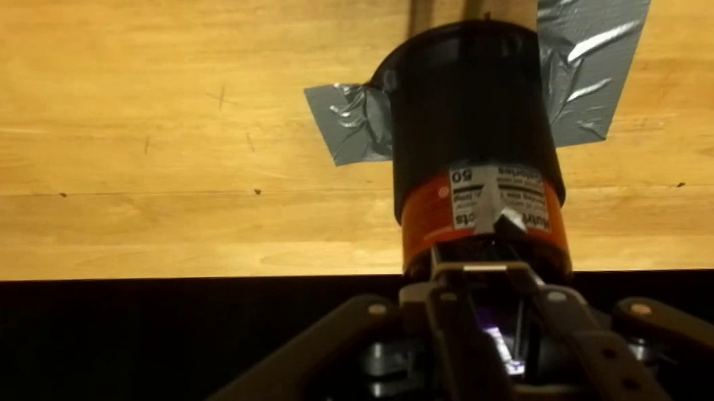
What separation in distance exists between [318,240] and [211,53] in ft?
0.680

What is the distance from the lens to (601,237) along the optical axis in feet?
1.363

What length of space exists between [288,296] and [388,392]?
61.5cm

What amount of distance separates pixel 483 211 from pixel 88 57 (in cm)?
20.3

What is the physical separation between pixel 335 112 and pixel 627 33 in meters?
0.152

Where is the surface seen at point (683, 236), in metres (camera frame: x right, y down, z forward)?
(0.277, 0.030, 0.411)

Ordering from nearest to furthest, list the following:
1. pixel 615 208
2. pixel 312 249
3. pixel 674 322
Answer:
pixel 674 322 < pixel 615 208 < pixel 312 249

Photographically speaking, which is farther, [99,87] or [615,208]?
[615,208]

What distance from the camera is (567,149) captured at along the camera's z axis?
1.022 feet

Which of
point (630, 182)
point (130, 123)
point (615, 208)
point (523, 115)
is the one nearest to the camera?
point (523, 115)

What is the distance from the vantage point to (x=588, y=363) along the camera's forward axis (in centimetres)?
9.2

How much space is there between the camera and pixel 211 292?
2.408ft

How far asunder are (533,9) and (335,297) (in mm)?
557

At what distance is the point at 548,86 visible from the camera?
25.8 cm

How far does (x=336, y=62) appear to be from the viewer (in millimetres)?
251

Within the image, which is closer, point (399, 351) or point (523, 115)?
point (399, 351)

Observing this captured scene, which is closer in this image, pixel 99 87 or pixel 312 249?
pixel 99 87

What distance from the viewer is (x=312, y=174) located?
338mm

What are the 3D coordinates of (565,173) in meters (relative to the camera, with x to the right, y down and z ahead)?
(0.142, -0.018, 0.334)

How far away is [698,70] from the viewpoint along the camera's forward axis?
0.251 meters

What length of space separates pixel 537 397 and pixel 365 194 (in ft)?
0.894

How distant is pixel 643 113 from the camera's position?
0.918ft

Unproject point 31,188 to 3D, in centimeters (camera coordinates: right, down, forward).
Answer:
(-22.4, -0.8, 35.9)
